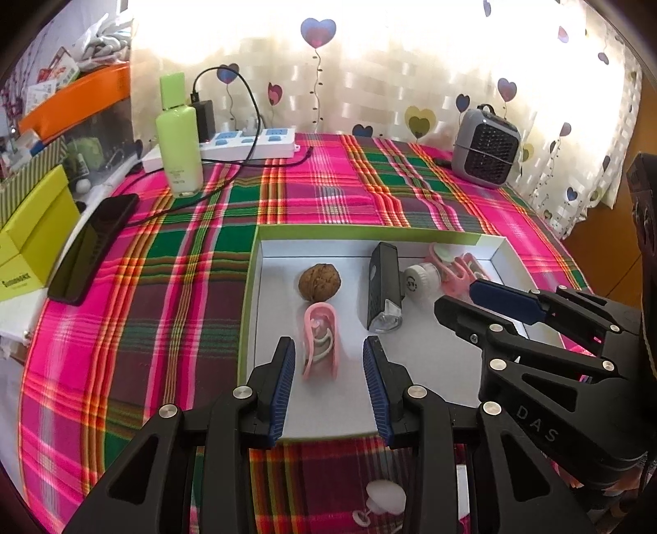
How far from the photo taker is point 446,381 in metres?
0.15

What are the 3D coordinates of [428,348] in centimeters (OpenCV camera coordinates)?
(7.4, 5.0, 17.1)

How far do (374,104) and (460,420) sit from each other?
0.53m

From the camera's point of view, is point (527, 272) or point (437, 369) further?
point (527, 272)

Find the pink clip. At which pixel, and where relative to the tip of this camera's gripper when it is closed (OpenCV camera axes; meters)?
[321, 340], offset (-0.004, 0.003, 0.022)

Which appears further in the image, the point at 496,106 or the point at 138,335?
the point at 496,106

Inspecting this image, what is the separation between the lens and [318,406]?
140 millimetres

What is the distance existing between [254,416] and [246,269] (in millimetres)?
145

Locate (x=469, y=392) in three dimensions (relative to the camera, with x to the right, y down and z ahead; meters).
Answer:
(0.102, 0.081, 0.148)

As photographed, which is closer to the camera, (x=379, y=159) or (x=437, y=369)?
(x=437, y=369)

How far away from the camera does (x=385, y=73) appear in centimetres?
36.0

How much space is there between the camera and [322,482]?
0.361 feet

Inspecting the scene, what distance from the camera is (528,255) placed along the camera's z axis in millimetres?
261

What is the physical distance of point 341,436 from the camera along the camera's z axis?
0.13 meters

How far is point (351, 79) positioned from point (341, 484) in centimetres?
55.7

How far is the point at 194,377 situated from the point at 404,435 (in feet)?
0.44

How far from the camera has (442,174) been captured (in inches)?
14.58

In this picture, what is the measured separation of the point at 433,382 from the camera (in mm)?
154
